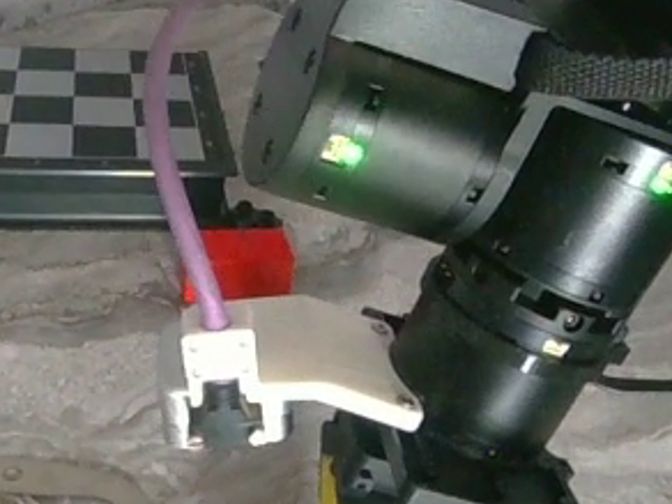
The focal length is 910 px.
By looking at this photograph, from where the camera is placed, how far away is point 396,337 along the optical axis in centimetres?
29.5

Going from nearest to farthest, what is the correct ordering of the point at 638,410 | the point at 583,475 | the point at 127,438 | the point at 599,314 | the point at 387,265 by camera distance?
the point at 599,314, the point at 127,438, the point at 583,475, the point at 638,410, the point at 387,265

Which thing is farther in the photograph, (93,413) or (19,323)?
(19,323)

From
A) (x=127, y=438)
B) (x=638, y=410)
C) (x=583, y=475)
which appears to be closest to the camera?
(x=127, y=438)

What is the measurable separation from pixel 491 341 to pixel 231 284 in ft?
0.797

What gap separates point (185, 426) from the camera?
0.887 feet

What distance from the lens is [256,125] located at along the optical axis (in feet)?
0.832

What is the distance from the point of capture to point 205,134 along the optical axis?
572 mm

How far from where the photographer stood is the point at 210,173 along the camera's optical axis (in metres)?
0.535

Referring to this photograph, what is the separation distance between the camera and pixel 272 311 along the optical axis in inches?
11.62

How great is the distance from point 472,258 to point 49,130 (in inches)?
14.22

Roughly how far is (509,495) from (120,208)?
0.335 metres

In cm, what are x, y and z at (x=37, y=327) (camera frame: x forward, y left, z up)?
(45.9, 15.6, -4.0)

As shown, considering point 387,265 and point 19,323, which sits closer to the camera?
point 19,323

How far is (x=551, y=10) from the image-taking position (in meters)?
0.241

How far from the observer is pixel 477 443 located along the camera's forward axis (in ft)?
0.908

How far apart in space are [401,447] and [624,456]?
23.3 centimetres

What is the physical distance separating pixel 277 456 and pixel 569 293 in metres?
0.204

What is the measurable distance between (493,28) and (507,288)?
2.96 inches

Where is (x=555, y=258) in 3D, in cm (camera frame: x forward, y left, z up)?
(25.3, -5.8, -0.2)

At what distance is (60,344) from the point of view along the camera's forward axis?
0.452m

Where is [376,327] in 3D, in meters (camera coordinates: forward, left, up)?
(0.308, -0.013, -0.025)
